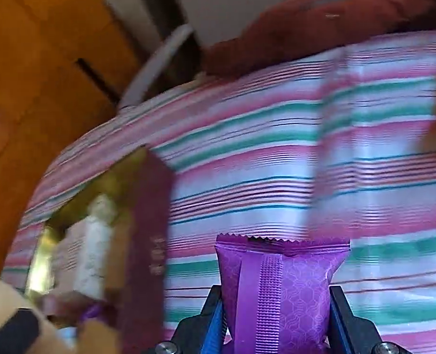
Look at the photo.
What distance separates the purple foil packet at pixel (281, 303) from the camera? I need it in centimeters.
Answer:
9.4 centimeters
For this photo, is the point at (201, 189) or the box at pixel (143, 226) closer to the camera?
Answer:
The box at pixel (143, 226)
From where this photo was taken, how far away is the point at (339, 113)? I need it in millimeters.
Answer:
266 millimeters
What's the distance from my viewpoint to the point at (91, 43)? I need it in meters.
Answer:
1.152 meters
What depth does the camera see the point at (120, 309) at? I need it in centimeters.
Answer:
19.4 centimeters
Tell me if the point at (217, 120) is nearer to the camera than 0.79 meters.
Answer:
Yes
